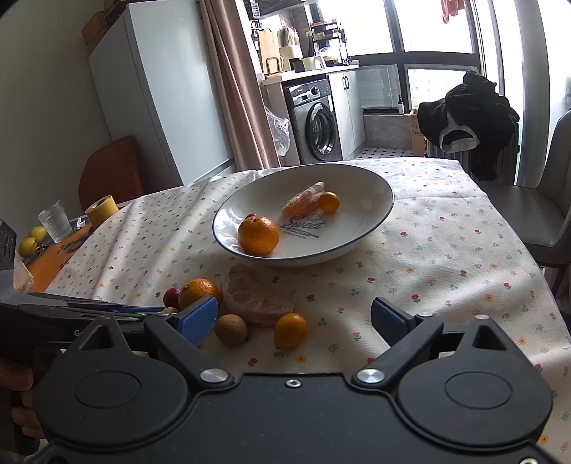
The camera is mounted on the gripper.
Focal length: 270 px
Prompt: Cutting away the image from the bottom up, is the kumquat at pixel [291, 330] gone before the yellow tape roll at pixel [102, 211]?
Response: yes

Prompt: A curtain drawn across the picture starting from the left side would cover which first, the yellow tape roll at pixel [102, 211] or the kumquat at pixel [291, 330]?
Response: the yellow tape roll

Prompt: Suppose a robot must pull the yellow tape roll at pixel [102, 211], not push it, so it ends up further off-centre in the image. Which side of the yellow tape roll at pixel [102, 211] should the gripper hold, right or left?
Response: left

